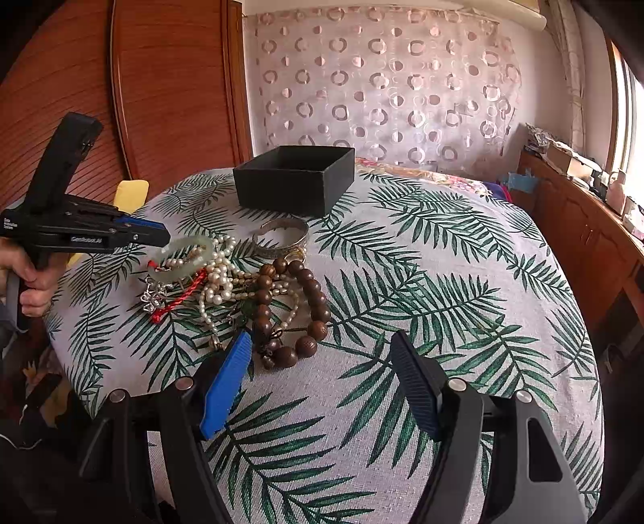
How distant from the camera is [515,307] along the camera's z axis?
0.545ft

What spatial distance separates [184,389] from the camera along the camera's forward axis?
6.8cm

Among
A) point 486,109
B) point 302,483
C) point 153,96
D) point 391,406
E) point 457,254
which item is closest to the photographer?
point 302,483

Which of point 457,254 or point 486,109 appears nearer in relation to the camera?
point 457,254

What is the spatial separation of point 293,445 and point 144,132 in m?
1.12

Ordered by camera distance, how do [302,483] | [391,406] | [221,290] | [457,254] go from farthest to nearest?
1. [457,254]
2. [221,290]
3. [391,406]
4. [302,483]

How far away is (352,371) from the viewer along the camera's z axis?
14.4 centimetres

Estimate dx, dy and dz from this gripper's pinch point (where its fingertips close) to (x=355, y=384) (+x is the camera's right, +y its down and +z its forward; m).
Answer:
(0.020, 0.030, 0.008)

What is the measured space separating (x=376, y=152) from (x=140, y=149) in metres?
1.81

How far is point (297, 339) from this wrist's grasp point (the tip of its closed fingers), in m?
0.03

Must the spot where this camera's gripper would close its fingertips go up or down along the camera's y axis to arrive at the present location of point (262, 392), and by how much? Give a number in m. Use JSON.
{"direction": "down", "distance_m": 0.036}

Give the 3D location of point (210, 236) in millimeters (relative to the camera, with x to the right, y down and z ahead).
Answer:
(-133, -44, 275)

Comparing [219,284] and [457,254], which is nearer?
[219,284]

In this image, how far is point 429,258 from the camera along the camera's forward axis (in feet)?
0.73

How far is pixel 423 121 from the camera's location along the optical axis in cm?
161.8

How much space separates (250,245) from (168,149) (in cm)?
98.9

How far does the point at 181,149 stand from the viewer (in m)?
0.92

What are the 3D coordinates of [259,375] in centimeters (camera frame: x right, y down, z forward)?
(-3.8, 6.5, 14.4)

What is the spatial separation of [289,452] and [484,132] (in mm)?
2248

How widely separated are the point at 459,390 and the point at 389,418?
0.220 feet

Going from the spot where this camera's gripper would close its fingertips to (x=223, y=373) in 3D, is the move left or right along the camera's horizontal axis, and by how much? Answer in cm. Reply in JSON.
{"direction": "left", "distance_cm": 3.7}

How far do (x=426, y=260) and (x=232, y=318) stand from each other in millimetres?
179

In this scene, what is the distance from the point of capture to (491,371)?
0.13 m

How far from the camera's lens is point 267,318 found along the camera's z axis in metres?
0.17

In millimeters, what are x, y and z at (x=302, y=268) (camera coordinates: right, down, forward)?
(-15, -3, 206)

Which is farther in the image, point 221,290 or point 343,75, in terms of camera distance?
point 343,75

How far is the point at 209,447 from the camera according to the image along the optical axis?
0.10m
